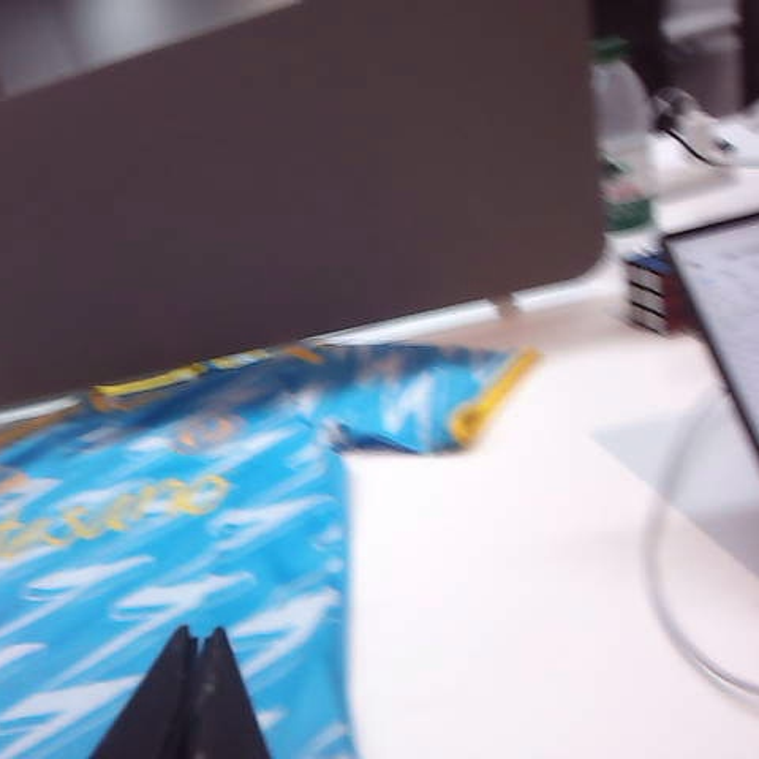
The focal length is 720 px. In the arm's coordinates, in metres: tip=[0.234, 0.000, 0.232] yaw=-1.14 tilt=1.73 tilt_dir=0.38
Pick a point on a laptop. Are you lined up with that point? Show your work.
Laptop: pixel (732, 317)
Spot straight below the gripper: below the picture
Offset right in the picture ≈ 0.220 m
Offset up in the picture ≈ 0.286 m
Picture right, in the arm's axes = (cos(yaw), sin(yaw)) = (cos(-1.14), sin(-1.14)) = (0.418, -0.909)
Picture up, in the arm's axes = (-sin(yaw), cos(yaw)) = (0.909, 0.418)
Move = offset right × picture right + offset up × picture up = 0.220 × (0.418, -0.909) + 0.286 × (0.909, 0.418) = (0.352, -0.080) m
Target = tip + move = (0.234, 0.000) + (0.352, -0.080) = (0.586, -0.080) m
Distance to move = √(0.352² + (-0.080)²) = 0.361 m
Lined up (within 0.02 m)? 0.361 ≥ 0.02, so no
